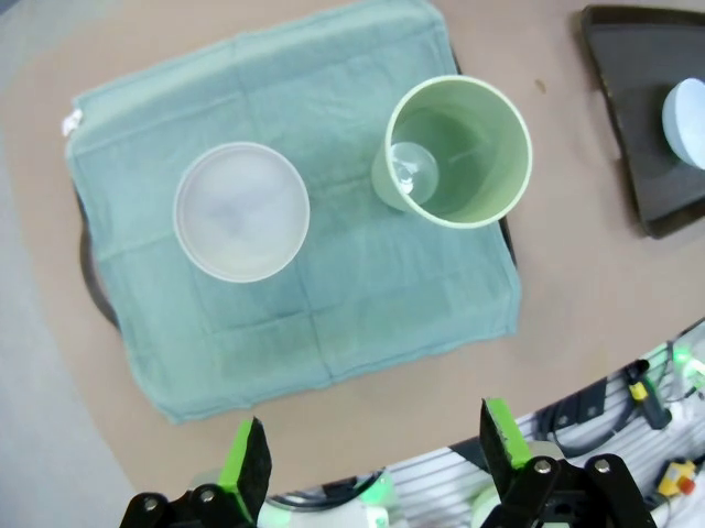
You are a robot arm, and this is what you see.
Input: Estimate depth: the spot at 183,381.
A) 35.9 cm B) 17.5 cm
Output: A)
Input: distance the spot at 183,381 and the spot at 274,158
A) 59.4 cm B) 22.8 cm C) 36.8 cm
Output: B)
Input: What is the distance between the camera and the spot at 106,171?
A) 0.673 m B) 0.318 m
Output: B)
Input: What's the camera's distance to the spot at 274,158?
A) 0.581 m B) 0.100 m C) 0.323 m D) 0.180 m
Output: C)
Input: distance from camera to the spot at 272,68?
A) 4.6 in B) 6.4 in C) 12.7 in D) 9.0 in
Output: C)
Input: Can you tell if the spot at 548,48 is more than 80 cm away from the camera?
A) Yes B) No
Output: B)
